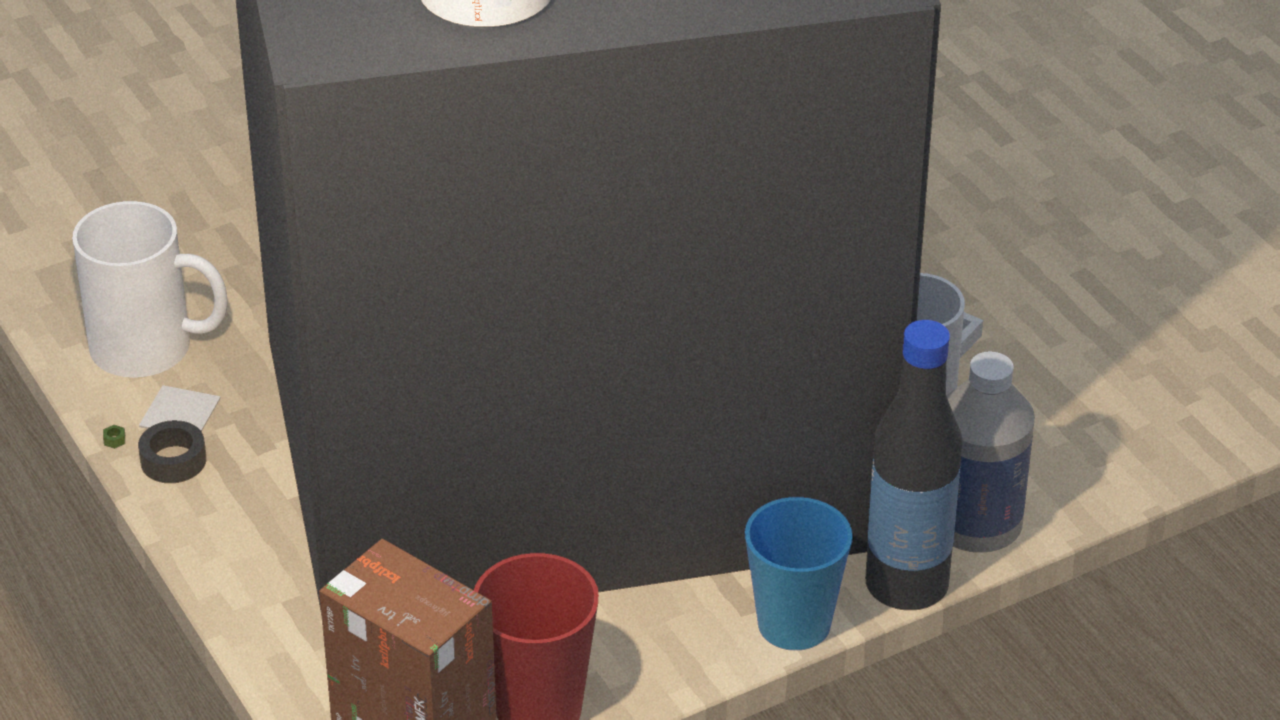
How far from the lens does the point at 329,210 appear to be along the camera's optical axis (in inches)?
77.76

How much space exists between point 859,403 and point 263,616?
0.446 m

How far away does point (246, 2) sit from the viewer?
6.888 ft

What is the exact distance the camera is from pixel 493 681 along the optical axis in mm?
2078

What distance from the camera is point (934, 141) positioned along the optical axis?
264.9 centimetres

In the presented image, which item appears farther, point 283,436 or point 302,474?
point 283,436

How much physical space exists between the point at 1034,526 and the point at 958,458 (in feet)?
0.538

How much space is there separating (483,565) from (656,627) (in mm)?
130

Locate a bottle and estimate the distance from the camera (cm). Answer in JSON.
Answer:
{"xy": [991, 455], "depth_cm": 221.5}

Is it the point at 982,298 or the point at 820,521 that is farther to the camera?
the point at 982,298

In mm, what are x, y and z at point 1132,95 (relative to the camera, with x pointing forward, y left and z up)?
(2699, -421, 226)

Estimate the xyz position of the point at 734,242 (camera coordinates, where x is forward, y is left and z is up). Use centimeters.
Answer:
(206.2, -6.2, 7.7)

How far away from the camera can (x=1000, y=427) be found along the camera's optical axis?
220.9 centimetres

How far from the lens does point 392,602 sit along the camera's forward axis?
202.8 centimetres

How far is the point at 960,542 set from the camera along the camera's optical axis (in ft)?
7.465

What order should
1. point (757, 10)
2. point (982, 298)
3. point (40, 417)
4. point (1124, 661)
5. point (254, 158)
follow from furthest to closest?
point (40, 417) > point (1124, 661) > point (982, 298) > point (254, 158) > point (757, 10)

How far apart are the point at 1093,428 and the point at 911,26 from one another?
0.508 m

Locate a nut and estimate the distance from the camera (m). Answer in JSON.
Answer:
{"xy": [113, 440], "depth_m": 2.354}

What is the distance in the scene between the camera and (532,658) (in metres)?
2.070
